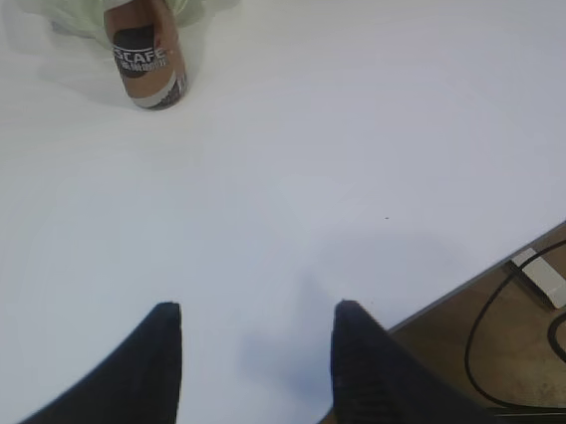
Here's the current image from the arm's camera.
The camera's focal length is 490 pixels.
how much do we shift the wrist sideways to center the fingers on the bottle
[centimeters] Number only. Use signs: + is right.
-8.8
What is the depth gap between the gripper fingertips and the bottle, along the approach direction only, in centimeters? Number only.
30.5
